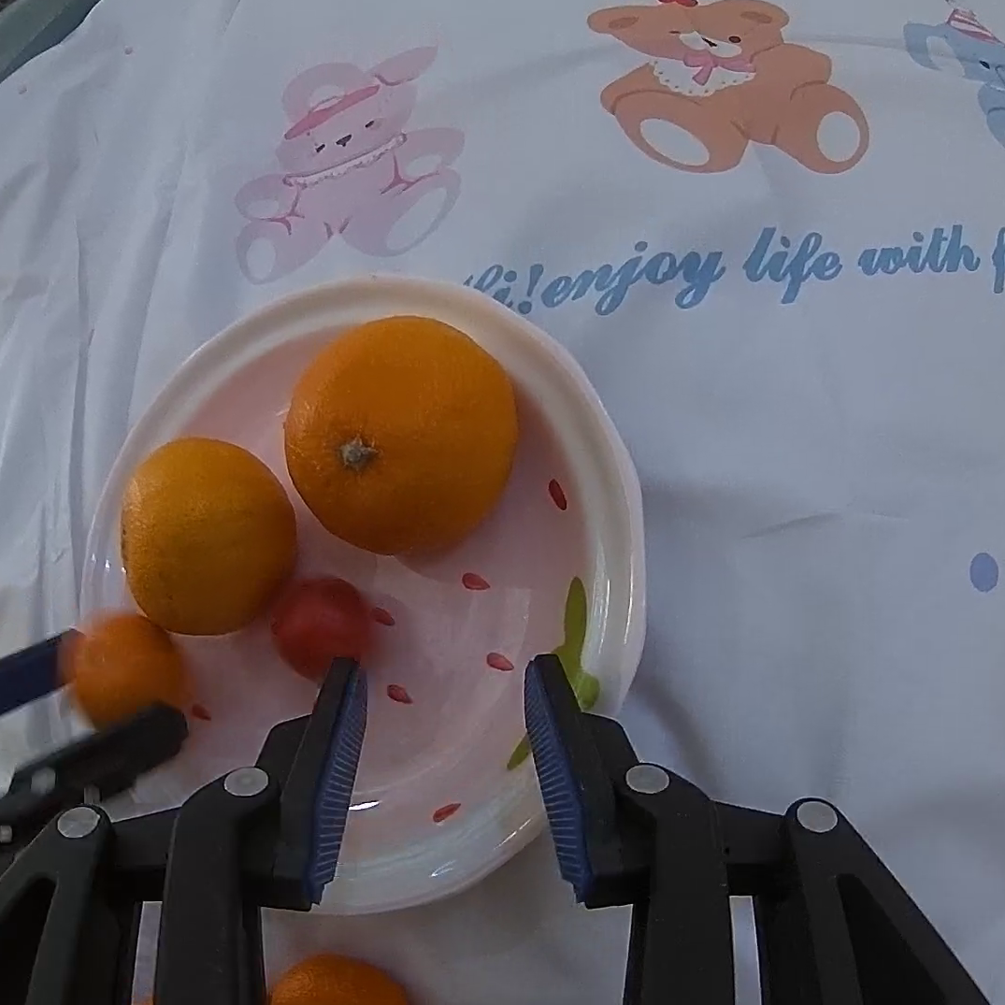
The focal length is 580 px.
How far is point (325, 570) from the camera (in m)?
0.18
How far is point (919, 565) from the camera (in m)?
0.11
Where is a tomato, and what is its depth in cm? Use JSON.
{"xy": [322, 626], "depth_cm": 15.4}
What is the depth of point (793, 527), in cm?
12.6
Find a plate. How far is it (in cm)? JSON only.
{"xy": [621, 505], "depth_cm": 13.2}
